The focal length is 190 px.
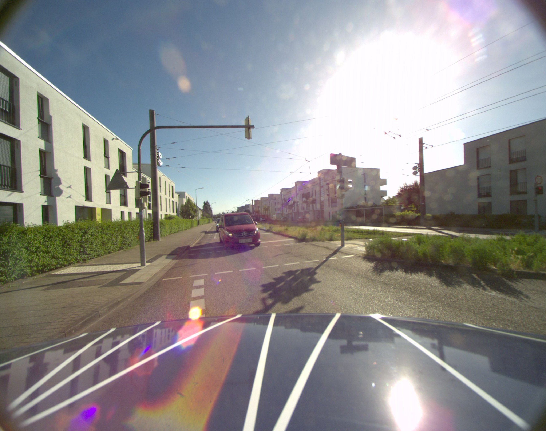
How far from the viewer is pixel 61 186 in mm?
10826

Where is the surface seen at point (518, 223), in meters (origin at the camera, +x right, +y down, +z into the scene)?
(19.12, 0.46, 14.99)

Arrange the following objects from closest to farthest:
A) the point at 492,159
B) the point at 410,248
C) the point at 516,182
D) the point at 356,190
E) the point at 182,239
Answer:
the point at 410,248 < the point at 182,239 < the point at 516,182 < the point at 492,159 < the point at 356,190

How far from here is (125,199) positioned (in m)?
18.4

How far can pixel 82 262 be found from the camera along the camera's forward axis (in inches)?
293

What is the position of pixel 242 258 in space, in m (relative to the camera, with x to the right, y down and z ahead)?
(-1.36, 1.74, 8.15)

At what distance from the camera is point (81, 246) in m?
7.43

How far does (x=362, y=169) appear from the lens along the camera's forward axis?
45.0 m

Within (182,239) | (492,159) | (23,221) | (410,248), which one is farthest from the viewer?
(492,159)

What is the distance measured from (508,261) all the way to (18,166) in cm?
1810

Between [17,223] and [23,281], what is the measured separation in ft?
17.7

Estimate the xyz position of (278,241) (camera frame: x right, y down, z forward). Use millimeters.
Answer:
(301, 1578, 12836)

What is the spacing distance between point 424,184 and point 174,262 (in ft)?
83.9

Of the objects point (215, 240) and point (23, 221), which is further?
point (215, 240)

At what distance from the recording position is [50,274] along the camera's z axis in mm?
6342

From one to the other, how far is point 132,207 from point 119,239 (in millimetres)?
11848

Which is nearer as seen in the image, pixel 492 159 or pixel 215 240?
pixel 215 240

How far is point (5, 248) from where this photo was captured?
476 cm

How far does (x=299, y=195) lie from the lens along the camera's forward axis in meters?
63.2

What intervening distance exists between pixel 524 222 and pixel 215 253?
2285 centimetres

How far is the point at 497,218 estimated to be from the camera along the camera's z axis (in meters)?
16.0

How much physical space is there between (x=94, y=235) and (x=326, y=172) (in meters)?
47.1

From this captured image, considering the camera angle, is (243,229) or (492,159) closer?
(243,229)
